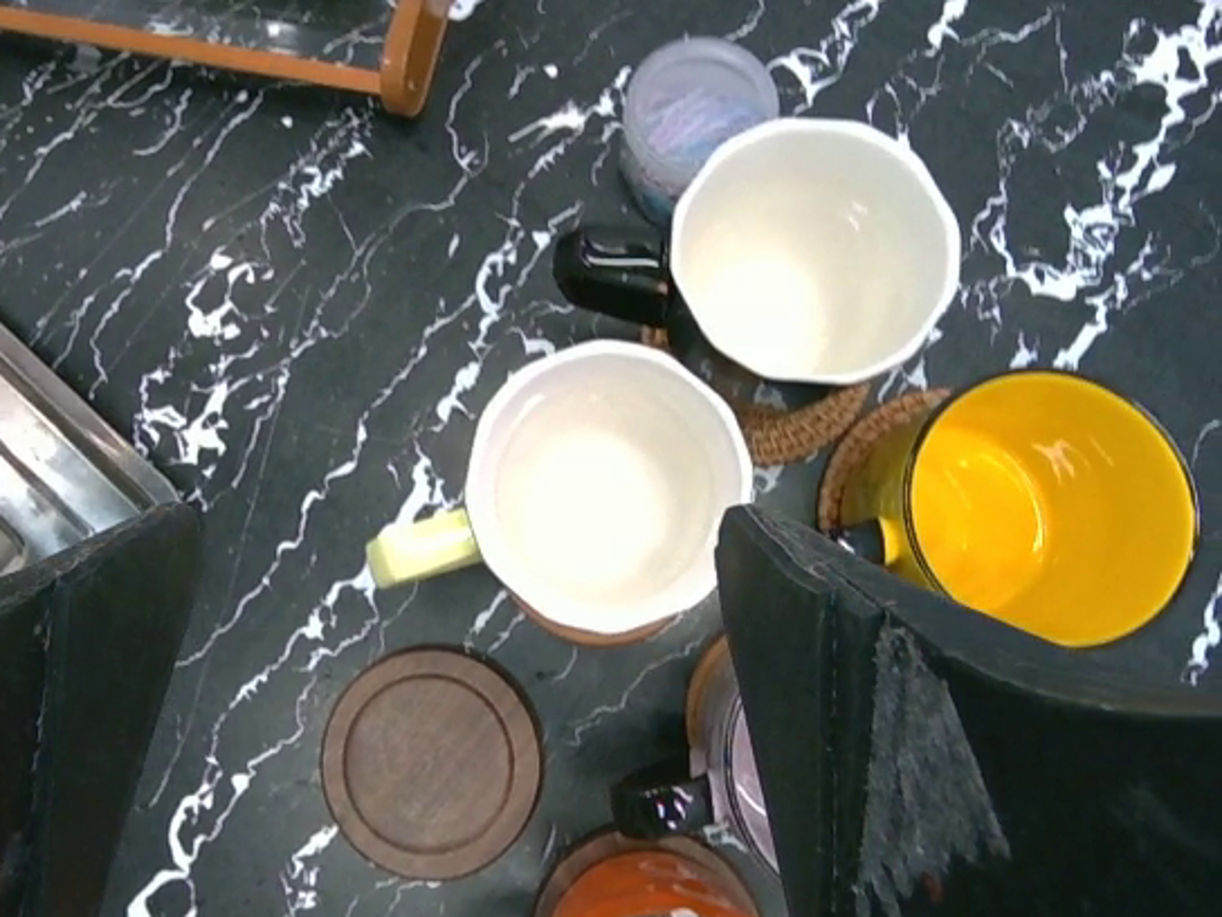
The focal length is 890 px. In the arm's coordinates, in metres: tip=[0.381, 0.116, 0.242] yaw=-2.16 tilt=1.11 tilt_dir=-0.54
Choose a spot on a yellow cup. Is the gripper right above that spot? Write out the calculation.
Yellow cup: pixel (1034, 502)
Going straight down, the gripper lands at: (506, 560)
Gap right in the picture ≈ 0.198 m
Gap up in the picture ≈ 0.025 m
Picture right, in the arm's axes = (cos(yaw), sin(yaw)) = (cos(-2.16), sin(-2.16)) = (-0.556, -0.831)
Picture up, in the arm's axes = (-sin(yaw), cos(yaw)) = (0.831, -0.556)
Move = gap right × picture right + gap up × picture up = 0.198 × (-0.556, -0.831) + 0.025 × (0.831, -0.556) = (-0.089, -0.178) m
Goal = tip + move = (0.381, 0.116) + (-0.089, -0.178) = (0.292, -0.062) m
Length of the move = √((-0.089)² + (-0.178)²) = 0.199 m
Lined up (within 0.02 m)? 0.199 ≥ 0.02, so no
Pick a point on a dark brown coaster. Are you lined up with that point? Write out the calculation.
Dark brown coaster: pixel (430, 738)
Going straight down, the gripper lands at: (506, 560)
Gap right in the picture ≈ -0.040 m
Gap up in the picture ≈ -0.063 m
Picture right, in the arm's axes = (cos(yaw), sin(yaw)) = (cos(-2.16), sin(-2.16)) = (-0.556, -0.831)
Picture up, in the arm's axes = (-sin(yaw), cos(yaw)) = (0.831, -0.556)
Move = gap right × picture right + gap up × picture up = -0.040 × (-0.556, -0.831) + (-0.063) × (0.831, -0.556) = (-0.030, 0.068) m
Goal = tip + move = (0.381, 0.116) + (-0.030, 0.068) = (0.351, 0.184) m
Length of the move = √((-0.030)² + 0.068²) = 0.074 m
Lined up (within 0.02 m)? 0.074 ≥ 0.02, so no
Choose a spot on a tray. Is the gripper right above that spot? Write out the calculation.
Tray: pixel (365, 39)
Going straight down, the gripper lands at: (506, 560)
Gap right in the picture ≈ -0.074 m
Gap up in the picture ≈ 0.253 m
Picture right, in the arm's axes = (cos(yaw), sin(yaw)) = (cos(-2.16), sin(-2.16)) = (-0.556, -0.831)
Picture up, in the arm's axes = (-sin(yaw), cos(yaw)) = (0.831, -0.556)
Move = gap right × picture right + gap up × picture up = -0.074 × (-0.556, -0.831) + 0.253 × (0.831, -0.556) = (0.251, -0.079) m
Goal = tip + move = (0.381, 0.116) + (0.251, -0.079) = (0.632, 0.037) m
Length of the move = √(0.251² + (-0.079)²) = 0.263 m
Lined up (within 0.02 m)? 0.263 ≥ 0.02, so no
